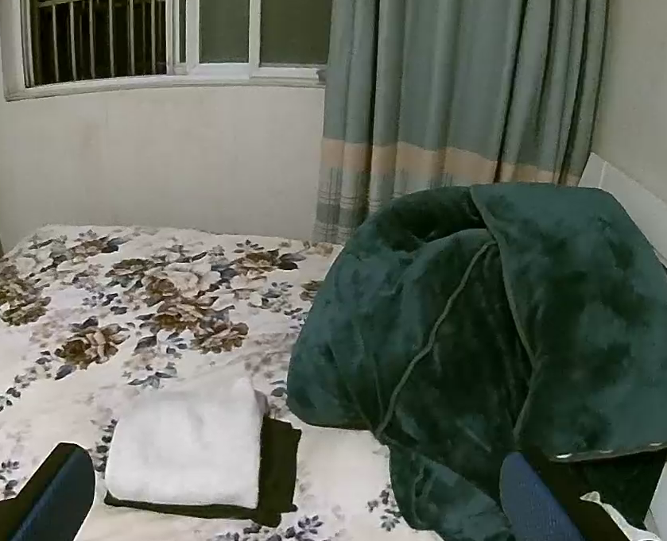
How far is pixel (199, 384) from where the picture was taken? Approximately 36.7 in
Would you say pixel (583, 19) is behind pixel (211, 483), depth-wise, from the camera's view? Yes
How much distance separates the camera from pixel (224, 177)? Approximately 64.4 in
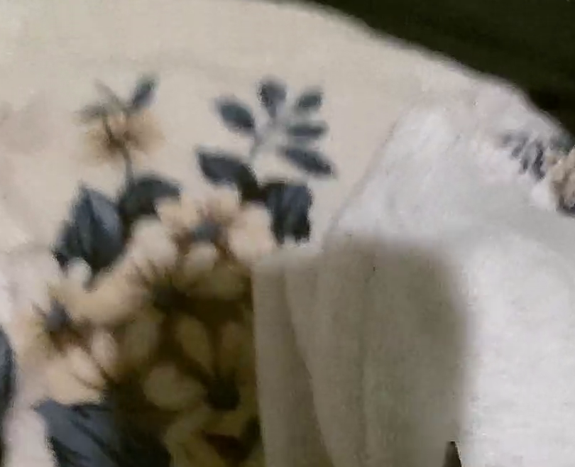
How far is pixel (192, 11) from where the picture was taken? Approximately 7.8 in
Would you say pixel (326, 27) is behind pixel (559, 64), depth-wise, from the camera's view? No
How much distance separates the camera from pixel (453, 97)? Approximately 8.9 in
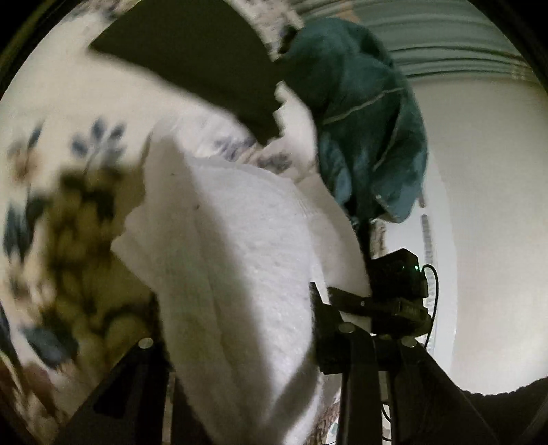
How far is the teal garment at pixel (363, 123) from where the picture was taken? Approximately 18.9 in
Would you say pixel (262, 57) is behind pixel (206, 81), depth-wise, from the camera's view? Yes
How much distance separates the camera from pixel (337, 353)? Approximately 2.7 in
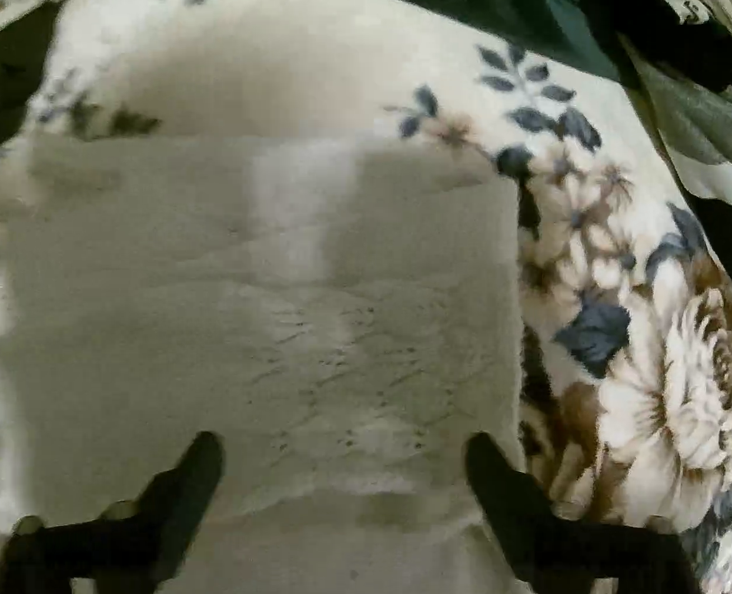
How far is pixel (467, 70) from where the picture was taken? Approximately 8.8 in
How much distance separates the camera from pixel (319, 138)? Approximately 8.5 in
